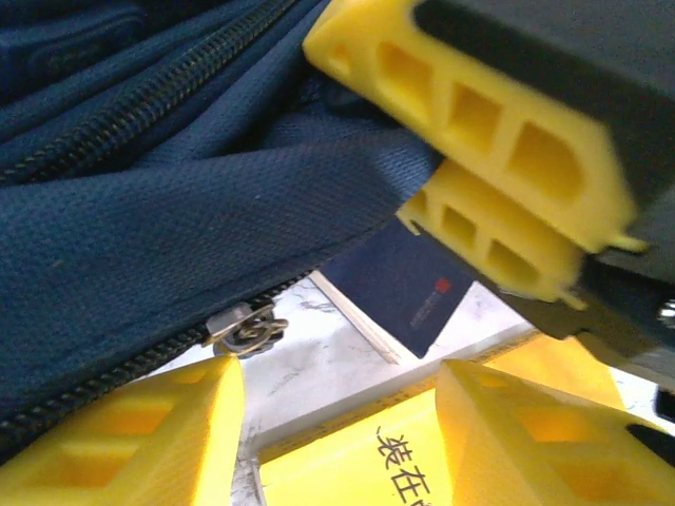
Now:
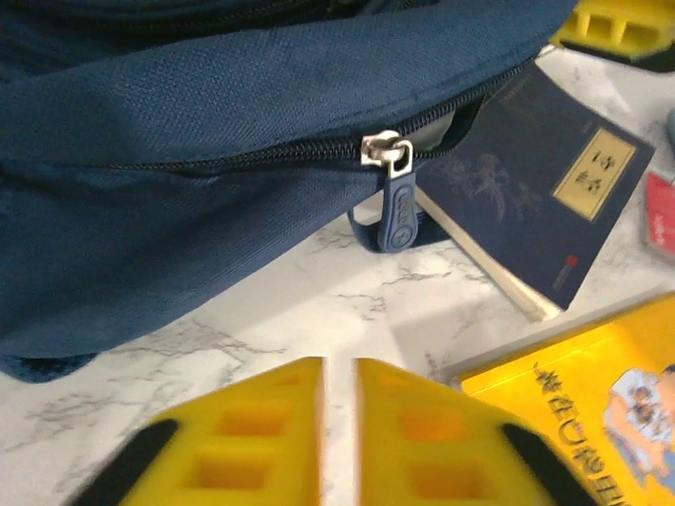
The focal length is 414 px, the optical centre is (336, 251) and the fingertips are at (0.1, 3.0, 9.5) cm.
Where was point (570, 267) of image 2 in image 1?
[439, 294]
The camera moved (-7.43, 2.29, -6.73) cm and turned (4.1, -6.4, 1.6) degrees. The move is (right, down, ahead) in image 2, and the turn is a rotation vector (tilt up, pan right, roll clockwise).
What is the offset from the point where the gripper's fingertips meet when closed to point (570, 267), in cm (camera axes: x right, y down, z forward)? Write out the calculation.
Same point in image 1: (439, 294)
Lens distortion: small
With the camera's turn undone = (439, 294) rotated by (-4.1, 6.4, -1.6) degrees = (493, 323)
Parallax in x = 493 - 570 = -77 px
Pixels from centre = 493 - 336 = 157 px
Depth = (focal length * move right - pixels from centre * move ahead) / parallax = (414 * (-7.43) - 157 * (-6.73)) / (-77) = (-3076.02 - (-1056.61)) / (-77) = -2019.41 / (-77) = 26.2 cm
Right of the camera ≈ 15.0 cm
Down from the camera ≈ 1.0 cm
From the fingertips = (right, down, depth) - fingertips = (15.0, 1.0, 26.2) - (0.1, 3.0, 9.5) = (14.9, -2.0, 16.7) cm
Would the fingertips close on that exact spot? no
